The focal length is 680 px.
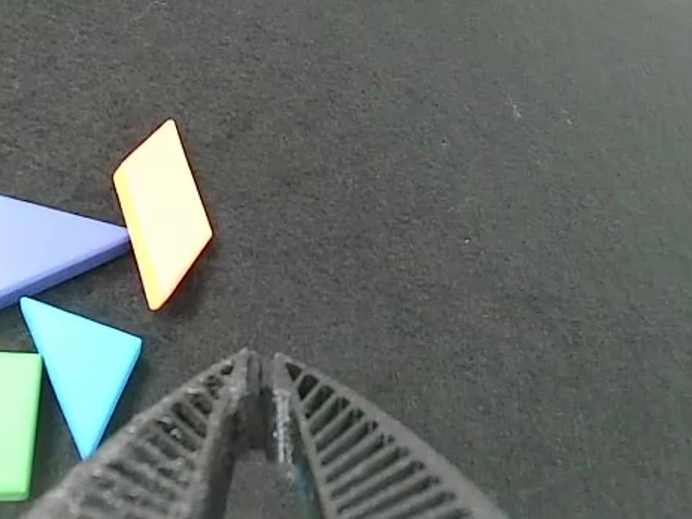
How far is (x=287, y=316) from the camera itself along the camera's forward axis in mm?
207

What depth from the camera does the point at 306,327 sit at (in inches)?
8.16

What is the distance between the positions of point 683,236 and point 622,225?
0.030 m

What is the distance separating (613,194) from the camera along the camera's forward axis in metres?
0.287

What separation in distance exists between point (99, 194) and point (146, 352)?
0.177 feet

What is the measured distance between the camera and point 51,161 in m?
0.206

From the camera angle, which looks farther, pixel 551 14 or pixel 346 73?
pixel 551 14

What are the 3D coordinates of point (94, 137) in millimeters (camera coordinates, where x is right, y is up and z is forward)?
(-81, 39, 215)

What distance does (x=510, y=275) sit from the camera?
0.245 meters

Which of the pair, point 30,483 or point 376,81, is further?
point 376,81

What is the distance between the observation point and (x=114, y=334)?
7.08 inches

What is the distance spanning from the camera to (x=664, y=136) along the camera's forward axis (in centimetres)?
32.0

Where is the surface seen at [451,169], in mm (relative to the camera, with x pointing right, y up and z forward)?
(40, 35, 262)

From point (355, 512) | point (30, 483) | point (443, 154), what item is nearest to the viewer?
point (355, 512)

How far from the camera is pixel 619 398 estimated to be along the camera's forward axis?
0.235m

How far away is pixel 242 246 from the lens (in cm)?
21.4

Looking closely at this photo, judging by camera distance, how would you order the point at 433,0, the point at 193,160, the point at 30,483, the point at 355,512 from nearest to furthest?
the point at 355,512 < the point at 30,483 < the point at 193,160 < the point at 433,0

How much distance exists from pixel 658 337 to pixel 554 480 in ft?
0.253

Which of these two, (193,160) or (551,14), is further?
(551,14)

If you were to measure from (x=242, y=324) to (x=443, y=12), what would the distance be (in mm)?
187

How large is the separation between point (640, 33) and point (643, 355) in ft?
0.627

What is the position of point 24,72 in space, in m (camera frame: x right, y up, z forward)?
(-0.106, 0.062, 0.219)

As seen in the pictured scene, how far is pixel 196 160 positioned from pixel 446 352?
104 mm
